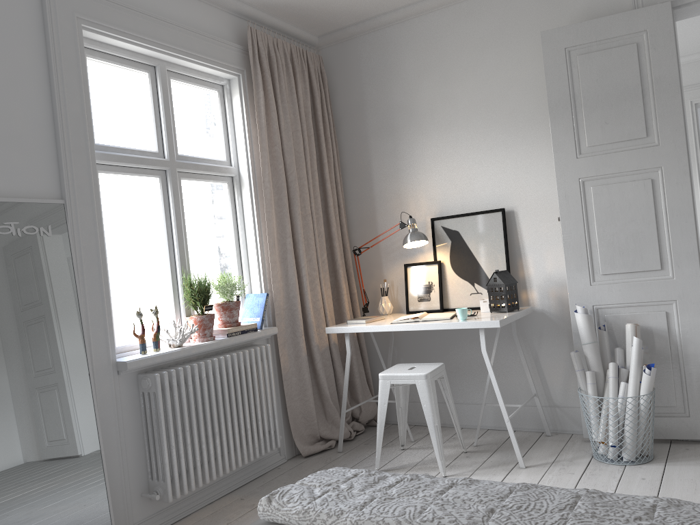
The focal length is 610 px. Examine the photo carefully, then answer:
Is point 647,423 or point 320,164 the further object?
point 320,164

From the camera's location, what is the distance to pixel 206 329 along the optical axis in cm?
319

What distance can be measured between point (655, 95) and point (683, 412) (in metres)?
1.71

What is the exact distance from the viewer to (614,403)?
10.3 feet

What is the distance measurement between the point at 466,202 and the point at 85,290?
234cm

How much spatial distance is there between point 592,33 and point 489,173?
966 millimetres

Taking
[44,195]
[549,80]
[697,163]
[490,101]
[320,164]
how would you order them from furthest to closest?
[697,163]
[320,164]
[490,101]
[549,80]
[44,195]

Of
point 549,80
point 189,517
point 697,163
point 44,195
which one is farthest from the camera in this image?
point 697,163

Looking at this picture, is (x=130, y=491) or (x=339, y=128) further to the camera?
(x=339, y=128)

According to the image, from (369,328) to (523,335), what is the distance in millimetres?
988

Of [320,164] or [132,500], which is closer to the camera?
[132,500]

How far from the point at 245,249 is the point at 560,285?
1.91m

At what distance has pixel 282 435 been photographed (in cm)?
368

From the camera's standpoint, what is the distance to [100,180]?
2922mm

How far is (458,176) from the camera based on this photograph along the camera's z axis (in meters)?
3.92

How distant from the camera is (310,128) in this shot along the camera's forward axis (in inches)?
161

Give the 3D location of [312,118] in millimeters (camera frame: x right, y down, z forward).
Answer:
(-258, -980, 4191)

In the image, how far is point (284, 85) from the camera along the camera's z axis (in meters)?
3.86

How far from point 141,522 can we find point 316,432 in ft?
4.12

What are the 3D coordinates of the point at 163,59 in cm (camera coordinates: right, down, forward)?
(-100, -108, 326)

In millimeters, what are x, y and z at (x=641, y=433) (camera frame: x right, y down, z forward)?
(1479, 879, 3074)

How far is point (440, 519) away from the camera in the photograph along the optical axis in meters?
1.25

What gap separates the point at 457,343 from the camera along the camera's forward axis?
3.98 metres
